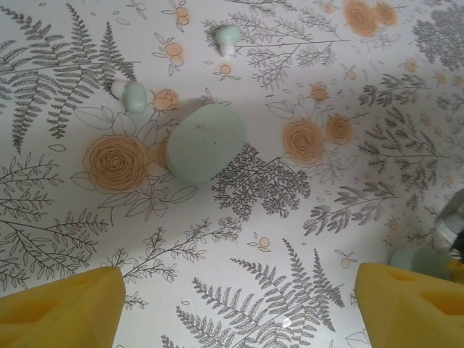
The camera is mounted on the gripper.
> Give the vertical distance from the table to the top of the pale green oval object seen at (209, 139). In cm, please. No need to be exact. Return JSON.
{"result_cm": 3}
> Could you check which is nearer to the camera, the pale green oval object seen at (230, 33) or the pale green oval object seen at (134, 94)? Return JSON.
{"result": "pale green oval object seen at (134, 94)"}
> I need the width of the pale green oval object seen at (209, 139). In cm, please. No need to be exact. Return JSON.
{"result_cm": 4}
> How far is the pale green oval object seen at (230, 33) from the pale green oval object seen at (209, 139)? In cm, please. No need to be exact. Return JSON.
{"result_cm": 10}
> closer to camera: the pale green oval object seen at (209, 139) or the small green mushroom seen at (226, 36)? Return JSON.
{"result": "pale green oval object"}
